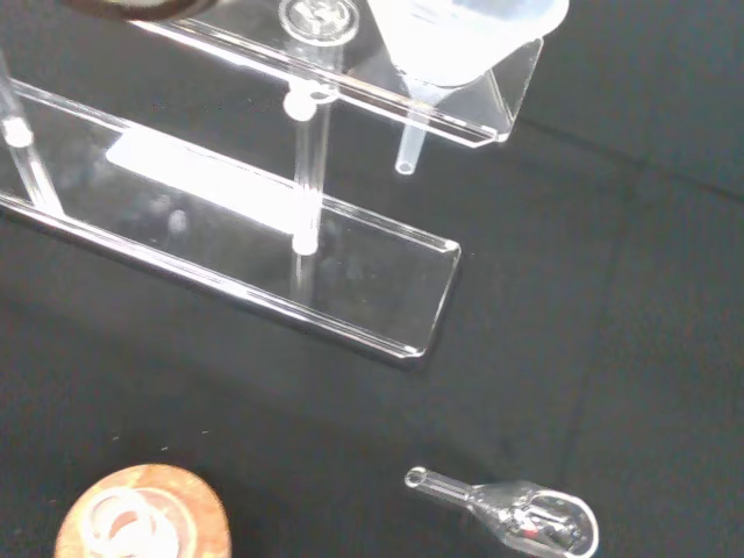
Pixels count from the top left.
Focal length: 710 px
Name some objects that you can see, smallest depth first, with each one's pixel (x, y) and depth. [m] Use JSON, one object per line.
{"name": "white plastic ring", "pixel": [150, 535], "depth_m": 0.324}
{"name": "round wooden disc", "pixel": [212, 539], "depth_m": 0.352}
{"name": "small glass funnel", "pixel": [528, 517], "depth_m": 0.398}
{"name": "clear acrylic rack", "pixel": [291, 250], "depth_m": 0.480}

